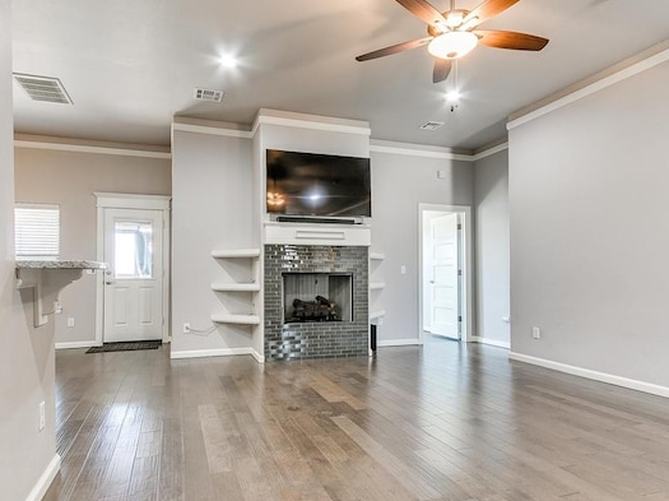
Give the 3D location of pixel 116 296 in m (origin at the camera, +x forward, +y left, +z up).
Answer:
(6.78, 3.21, -0.68)

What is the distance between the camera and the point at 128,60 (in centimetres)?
427

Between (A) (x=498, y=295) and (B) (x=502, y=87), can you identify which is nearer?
(B) (x=502, y=87)

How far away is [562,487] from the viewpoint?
210 centimetres

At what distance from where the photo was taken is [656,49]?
3.86 metres

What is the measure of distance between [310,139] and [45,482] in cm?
445

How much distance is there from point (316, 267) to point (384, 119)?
6.85 ft

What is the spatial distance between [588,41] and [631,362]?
9.39 feet

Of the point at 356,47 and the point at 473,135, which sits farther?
the point at 473,135

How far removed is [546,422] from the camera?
10.0 ft

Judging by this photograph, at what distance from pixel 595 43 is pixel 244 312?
4.79m

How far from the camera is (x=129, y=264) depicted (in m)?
6.89

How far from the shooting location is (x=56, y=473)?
235 cm

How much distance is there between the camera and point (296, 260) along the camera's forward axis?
5519 millimetres

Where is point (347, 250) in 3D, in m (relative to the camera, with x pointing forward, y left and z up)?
(5.75, -0.17, 0.00)

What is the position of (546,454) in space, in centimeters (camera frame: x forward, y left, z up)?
(250, -121, -116)

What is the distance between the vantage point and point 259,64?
432cm

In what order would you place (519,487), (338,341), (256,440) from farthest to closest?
1. (338,341)
2. (256,440)
3. (519,487)

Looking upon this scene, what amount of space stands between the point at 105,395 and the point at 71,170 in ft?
13.4

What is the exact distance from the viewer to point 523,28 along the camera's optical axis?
3661 millimetres

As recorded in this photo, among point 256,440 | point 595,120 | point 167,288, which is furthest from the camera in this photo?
point 167,288

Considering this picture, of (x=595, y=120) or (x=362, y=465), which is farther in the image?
(x=595, y=120)

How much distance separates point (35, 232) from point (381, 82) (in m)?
5.27
